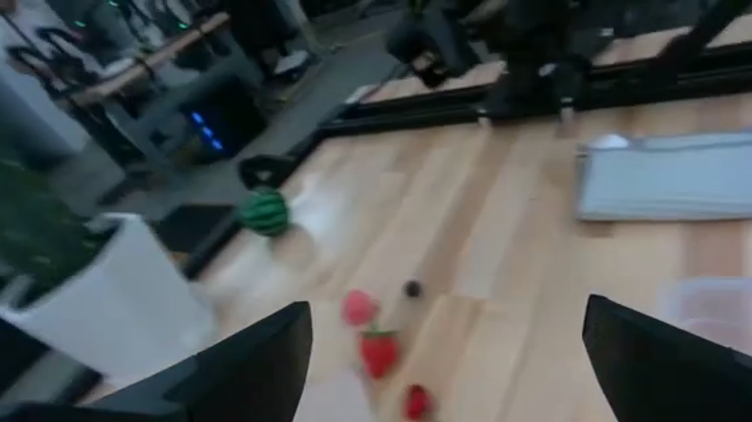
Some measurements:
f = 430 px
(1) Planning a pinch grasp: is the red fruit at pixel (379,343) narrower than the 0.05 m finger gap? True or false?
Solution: true
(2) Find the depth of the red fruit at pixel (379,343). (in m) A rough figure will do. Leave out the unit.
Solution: 0.34
